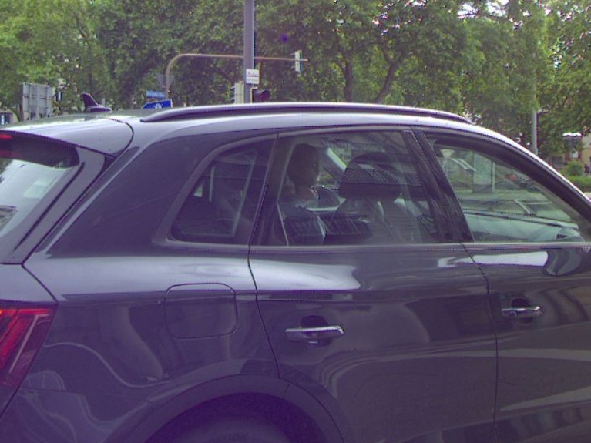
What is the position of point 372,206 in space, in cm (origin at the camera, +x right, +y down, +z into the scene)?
(30, -6, 320)

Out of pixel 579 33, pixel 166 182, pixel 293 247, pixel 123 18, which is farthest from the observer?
pixel 579 33

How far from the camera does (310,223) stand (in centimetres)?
376

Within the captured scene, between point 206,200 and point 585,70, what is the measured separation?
78796mm

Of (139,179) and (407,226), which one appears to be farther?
(407,226)

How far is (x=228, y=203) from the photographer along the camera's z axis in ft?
7.92

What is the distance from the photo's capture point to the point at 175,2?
45.3 m

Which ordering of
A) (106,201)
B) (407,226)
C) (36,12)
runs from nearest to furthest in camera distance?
1. (106,201)
2. (407,226)
3. (36,12)

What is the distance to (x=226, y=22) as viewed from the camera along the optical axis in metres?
41.6

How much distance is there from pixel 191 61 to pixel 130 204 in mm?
49389

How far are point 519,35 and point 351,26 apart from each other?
12922mm

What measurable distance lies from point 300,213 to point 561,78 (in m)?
78.7

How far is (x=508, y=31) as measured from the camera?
45394 millimetres

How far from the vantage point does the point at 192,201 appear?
2.38 m

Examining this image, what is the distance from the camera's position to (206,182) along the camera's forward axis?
88.4 inches

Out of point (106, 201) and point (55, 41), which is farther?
point (55, 41)

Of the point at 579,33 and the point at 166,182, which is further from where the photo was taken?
the point at 579,33

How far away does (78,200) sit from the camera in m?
2.10

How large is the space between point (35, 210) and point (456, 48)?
3912 cm

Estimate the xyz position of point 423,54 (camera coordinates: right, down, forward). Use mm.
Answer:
(7090, -9102, 43822)

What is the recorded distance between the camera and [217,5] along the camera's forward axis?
43.7 metres

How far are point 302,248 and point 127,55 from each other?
134ft

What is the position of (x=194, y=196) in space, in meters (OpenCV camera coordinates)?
(-0.33, -0.08, 2.44)
